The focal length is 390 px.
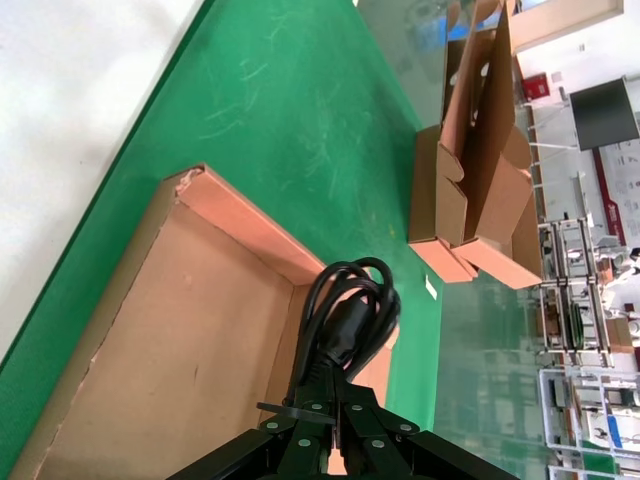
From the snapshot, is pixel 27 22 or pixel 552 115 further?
pixel 552 115

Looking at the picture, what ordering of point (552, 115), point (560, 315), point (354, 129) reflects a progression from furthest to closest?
point (552, 115) > point (560, 315) > point (354, 129)

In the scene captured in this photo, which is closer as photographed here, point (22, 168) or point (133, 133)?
point (22, 168)

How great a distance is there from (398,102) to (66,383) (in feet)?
2.247

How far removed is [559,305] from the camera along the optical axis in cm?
471.4

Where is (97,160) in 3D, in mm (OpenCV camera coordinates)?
(-159, -58, 276)

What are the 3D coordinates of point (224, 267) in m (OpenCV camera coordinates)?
(-0.084, 0.022, 0.338)

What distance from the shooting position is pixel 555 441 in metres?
4.140

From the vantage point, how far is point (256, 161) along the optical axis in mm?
394

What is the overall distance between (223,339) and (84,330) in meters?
0.111

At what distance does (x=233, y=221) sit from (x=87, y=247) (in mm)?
108

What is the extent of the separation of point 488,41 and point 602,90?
632.8cm

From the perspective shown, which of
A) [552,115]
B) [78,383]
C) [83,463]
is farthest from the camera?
[552,115]

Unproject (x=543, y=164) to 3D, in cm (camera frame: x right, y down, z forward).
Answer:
(347.8, -121.1, 610.1)

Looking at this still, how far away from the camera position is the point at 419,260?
67.4 cm

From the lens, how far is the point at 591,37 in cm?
543.4

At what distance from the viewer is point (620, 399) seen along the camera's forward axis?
4.073m

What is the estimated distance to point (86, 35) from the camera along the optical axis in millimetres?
284

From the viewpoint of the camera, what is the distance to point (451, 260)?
671 mm

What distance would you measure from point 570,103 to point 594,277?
2643 mm

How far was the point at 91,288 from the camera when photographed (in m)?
0.251

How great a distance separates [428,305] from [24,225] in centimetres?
58.6

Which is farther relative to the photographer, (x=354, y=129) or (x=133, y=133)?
(x=354, y=129)
